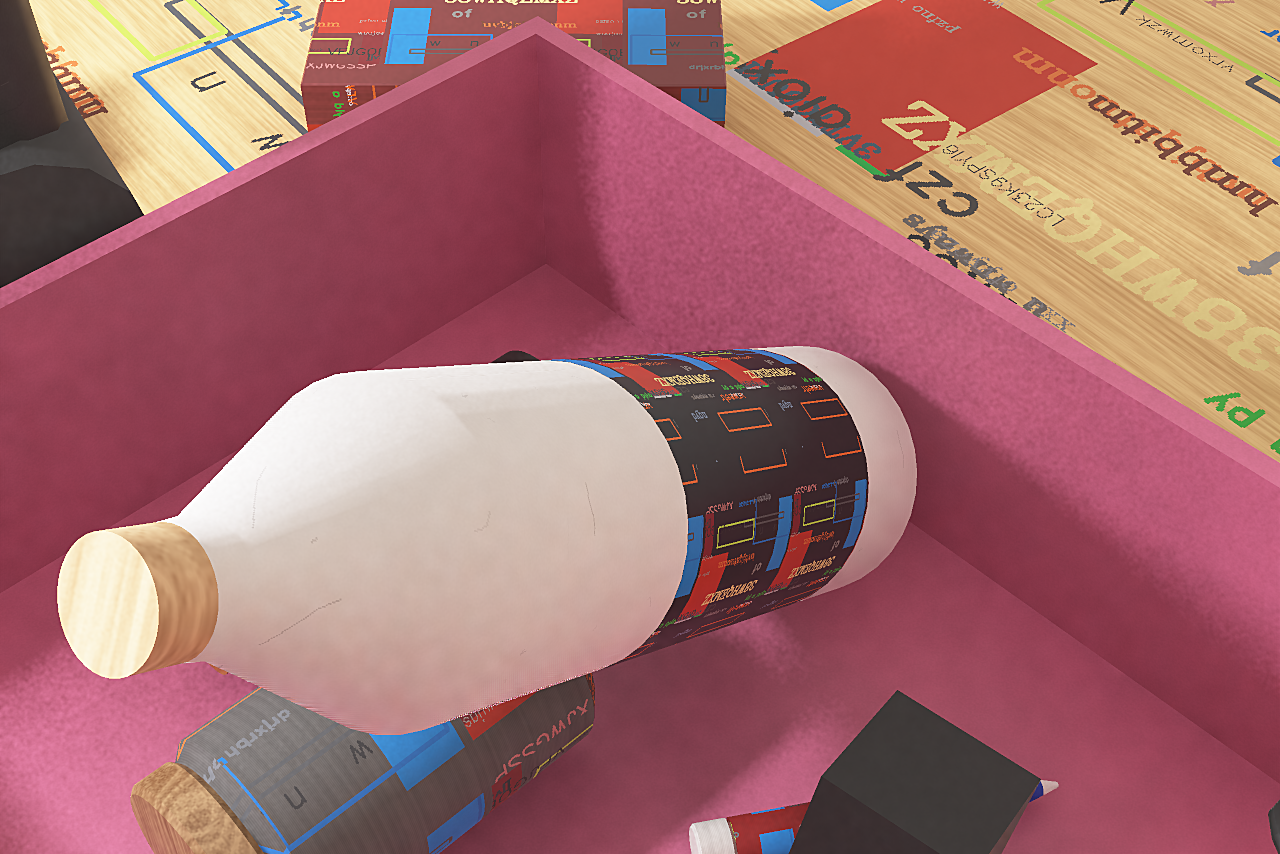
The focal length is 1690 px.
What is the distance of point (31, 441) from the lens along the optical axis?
58.3 centimetres

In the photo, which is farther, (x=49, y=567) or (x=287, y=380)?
(x=287, y=380)

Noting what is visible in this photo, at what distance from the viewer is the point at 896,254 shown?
22.27 inches

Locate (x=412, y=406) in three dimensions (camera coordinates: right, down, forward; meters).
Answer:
(-0.052, -0.005, 0.389)

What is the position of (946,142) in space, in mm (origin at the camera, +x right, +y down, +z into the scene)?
(147, -136, 808)

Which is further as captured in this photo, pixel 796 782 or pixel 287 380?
pixel 287 380

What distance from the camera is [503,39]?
25.68 inches

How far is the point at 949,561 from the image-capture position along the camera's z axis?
0.62 m

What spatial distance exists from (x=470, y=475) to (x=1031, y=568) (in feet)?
0.93

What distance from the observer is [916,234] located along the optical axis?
0.76 meters

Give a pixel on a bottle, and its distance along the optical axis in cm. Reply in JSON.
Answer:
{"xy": [502, 528], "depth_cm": 38.1}

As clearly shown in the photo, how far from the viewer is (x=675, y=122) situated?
618 mm

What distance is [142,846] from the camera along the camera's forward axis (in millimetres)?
540

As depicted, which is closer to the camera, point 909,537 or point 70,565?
point 70,565

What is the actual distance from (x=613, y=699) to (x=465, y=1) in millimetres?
349

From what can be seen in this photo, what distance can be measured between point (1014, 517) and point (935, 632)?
50 mm

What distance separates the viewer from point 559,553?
398 mm

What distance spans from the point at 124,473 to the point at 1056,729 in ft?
1.14
